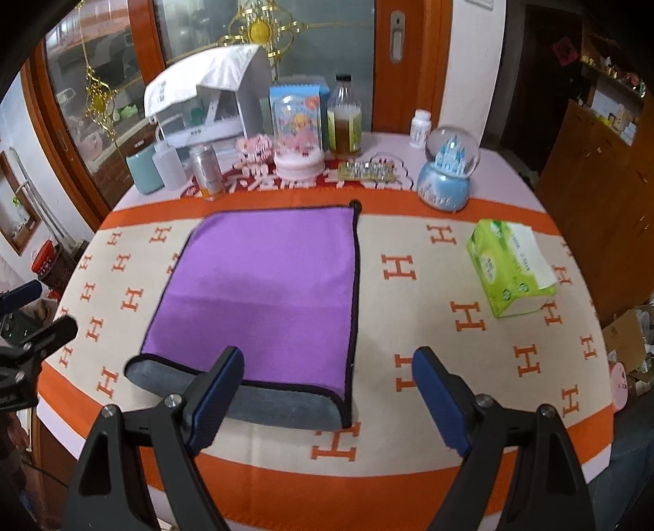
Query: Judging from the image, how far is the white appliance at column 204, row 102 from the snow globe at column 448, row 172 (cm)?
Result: 55.5 cm
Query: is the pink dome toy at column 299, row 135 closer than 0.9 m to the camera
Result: Yes
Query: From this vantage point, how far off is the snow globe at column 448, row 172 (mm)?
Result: 361 mm
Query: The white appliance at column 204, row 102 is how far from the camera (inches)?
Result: 16.9 in
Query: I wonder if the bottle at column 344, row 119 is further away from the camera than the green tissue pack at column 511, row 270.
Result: Yes
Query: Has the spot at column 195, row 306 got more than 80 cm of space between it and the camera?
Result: No
